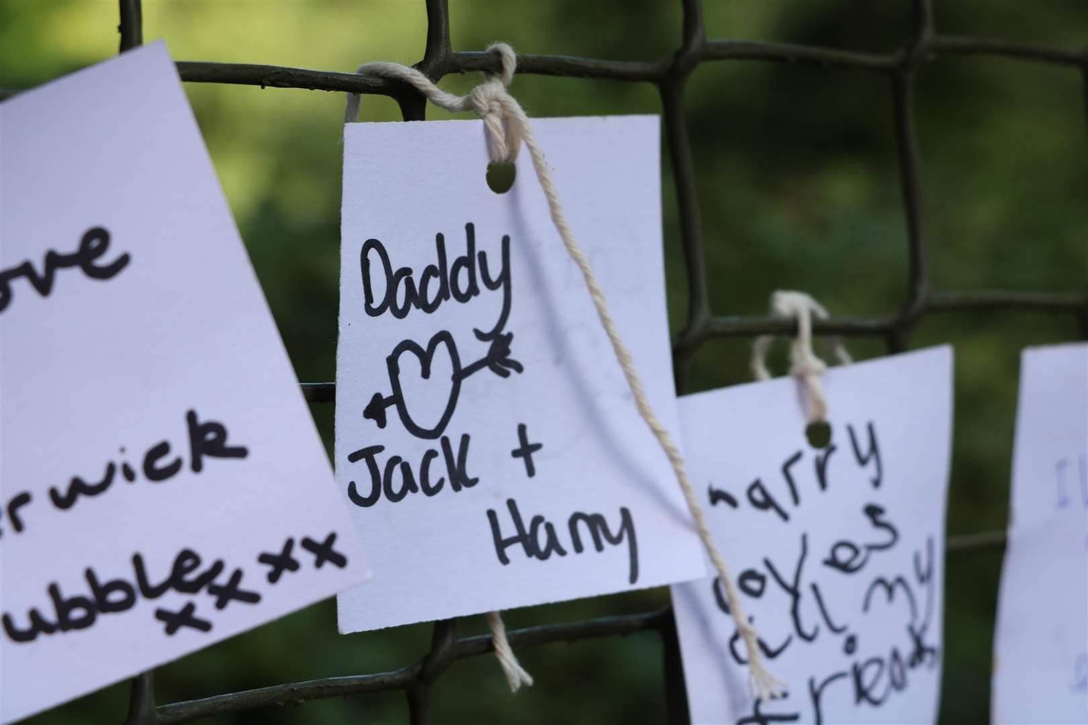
need width of the paper note near (502, 373)
In cm, please. Format: JSON
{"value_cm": 6.8}
Give me a length estimate for the white twine near (503, 151). In cm, please. Format: JSON
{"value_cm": 14.0}
What is the true length of the hand-drawn heart near (426, 375), not its size in pixels, in cm? Format: JSON
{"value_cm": 2.1}
wondering how long the paper note near (502, 373) is
In cm, please. Format: JSON
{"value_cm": 9.9}
Please work out how wide the hand-drawn heart near (426, 375) is. In cm, please. Format: JSON
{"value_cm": 1.4}
Work out how long the string knot near (800, 349) is. In cm, please. Format: JSON
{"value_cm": 3.1}
